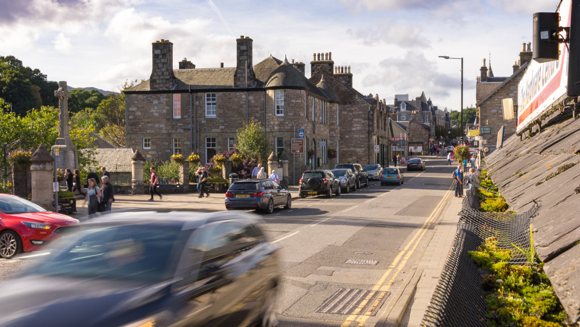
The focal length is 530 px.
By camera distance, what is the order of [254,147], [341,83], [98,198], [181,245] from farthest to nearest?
1. [341,83]
2. [254,147]
3. [98,198]
4. [181,245]

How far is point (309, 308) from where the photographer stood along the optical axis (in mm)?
8412

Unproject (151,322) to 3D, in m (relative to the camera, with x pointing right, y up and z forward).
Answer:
(-1.21, -1.40, 4.76)

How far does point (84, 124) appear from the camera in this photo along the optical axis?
7990 cm

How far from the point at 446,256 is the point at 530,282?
7.10 metres

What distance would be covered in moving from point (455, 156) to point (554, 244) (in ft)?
218

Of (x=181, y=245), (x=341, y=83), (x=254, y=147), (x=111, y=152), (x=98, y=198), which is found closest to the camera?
(x=181, y=245)

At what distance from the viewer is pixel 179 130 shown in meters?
45.3

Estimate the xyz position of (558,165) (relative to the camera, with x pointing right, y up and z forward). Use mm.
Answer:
(2343, -19, 4444)

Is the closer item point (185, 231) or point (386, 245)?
point (185, 231)

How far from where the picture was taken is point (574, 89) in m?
5.96

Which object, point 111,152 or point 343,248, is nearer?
point 343,248

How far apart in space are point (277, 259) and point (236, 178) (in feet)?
91.4

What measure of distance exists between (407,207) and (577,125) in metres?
19.3

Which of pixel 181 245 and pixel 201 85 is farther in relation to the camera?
pixel 201 85

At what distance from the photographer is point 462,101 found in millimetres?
36619

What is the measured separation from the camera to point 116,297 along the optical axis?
16.1 feet

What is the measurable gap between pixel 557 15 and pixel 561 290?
19.0 ft

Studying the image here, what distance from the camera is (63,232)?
254 inches

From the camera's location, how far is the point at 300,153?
136 feet

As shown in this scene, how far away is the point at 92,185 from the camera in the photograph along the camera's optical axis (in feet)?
68.4

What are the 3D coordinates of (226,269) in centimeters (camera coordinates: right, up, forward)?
(-71, -120, 609)

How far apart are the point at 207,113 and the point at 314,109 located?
916 cm
